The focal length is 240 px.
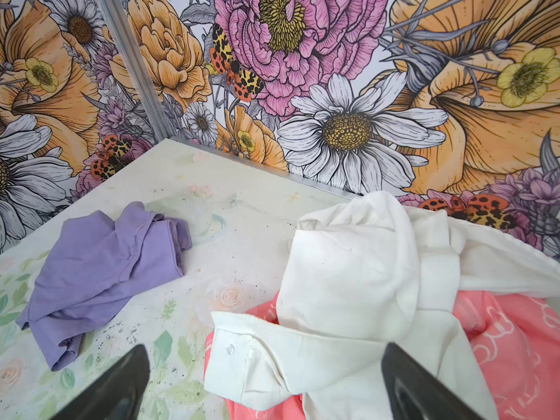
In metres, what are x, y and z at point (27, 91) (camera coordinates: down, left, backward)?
(-0.254, 0.577, -0.513)

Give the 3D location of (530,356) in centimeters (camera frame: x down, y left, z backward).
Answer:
(15.5, -28.1, -27.6)

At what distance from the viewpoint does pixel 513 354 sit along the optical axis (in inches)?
9.99

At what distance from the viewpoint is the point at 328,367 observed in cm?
23.2

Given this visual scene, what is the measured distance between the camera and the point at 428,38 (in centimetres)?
36.6

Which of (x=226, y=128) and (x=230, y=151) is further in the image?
(x=230, y=151)

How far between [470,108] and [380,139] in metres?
0.135

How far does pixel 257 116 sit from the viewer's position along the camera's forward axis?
1.985 feet

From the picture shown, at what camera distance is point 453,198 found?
48.6cm

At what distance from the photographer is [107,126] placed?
0.681 meters

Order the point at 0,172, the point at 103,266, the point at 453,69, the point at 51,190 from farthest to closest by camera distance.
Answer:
the point at 51,190
the point at 0,172
the point at 103,266
the point at 453,69

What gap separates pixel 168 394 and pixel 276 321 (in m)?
0.183

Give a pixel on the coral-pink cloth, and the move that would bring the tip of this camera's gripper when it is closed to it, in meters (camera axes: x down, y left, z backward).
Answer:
(524, 349), offset (0.082, -0.263, -0.166)

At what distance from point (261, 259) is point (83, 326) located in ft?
1.045

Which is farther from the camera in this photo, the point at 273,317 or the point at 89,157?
the point at 89,157

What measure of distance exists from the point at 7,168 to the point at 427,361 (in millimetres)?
865

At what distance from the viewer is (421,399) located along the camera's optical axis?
0.069 metres

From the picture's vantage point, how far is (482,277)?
0.275 metres
